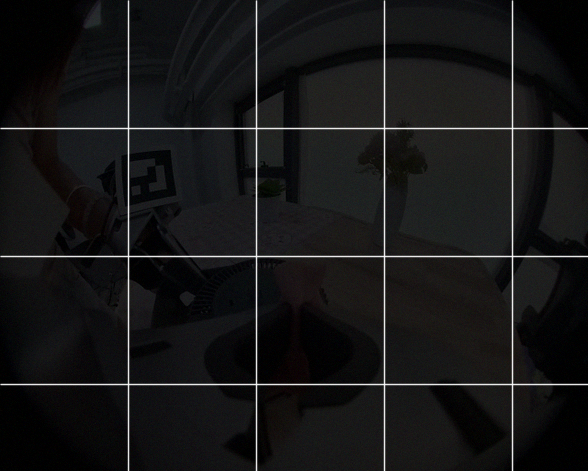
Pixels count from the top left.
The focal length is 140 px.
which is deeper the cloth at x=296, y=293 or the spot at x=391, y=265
The spot at x=391, y=265
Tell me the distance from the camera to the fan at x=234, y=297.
Approx. 12.1cm
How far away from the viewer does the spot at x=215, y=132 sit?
Approx. 125.7cm
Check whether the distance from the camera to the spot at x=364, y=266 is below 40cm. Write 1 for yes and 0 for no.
1
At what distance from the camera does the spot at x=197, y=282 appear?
Approx. 14.4cm
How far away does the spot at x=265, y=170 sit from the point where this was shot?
Approx. 134.0cm
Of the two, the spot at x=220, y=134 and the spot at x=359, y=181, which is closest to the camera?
The spot at x=359, y=181
